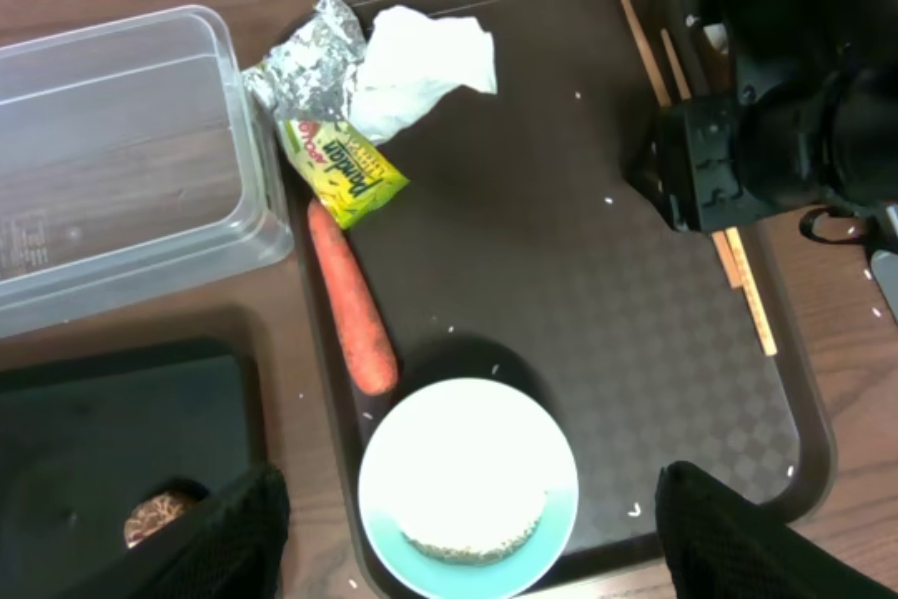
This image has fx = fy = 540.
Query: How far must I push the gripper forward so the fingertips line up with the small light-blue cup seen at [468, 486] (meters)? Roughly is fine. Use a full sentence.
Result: Only counting the approach direction, the small light-blue cup seen at [468, 486] is forward of the fingertip plane by 0.17 m.
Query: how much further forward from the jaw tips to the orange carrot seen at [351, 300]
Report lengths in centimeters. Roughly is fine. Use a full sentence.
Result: Measured along the approach axis, the fingertips are short of the orange carrot seen at [351, 300] by 23 cm.
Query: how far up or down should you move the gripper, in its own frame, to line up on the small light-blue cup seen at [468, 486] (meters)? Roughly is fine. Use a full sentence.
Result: The TCP, moving up or down in the end effector's frame to center on the small light-blue cup seen at [468, 486], needs to go 0.17 m down.
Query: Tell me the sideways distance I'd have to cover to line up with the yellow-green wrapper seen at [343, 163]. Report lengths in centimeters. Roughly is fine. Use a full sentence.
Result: The off-center distance of the yellow-green wrapper seen at [343, 163] from the gripper centerline is 9 cm left.
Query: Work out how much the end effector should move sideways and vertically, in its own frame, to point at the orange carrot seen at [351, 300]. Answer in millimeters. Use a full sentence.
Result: The alignment correction needed for the orange carrot seen at [351, 300] in the end effector's frame is 76 mm left and 76 mm down.
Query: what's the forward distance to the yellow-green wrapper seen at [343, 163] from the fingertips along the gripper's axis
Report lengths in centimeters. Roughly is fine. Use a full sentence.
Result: The remaining forward travel before the fingers are even with the yellow-green wrapper seen at [343, 163] is 30 cm.
